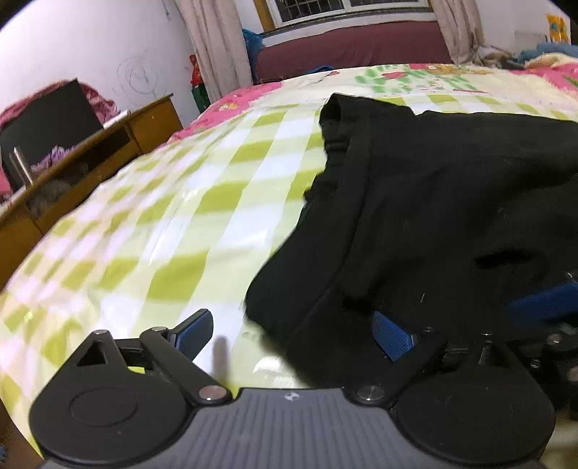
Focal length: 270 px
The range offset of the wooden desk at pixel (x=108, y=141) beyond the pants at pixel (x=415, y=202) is 863 millimetres.
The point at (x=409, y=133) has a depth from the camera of 233 millimetres.
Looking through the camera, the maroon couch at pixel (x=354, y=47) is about 1583 millimetres away.
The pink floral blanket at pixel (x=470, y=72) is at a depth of 612 millimetres.
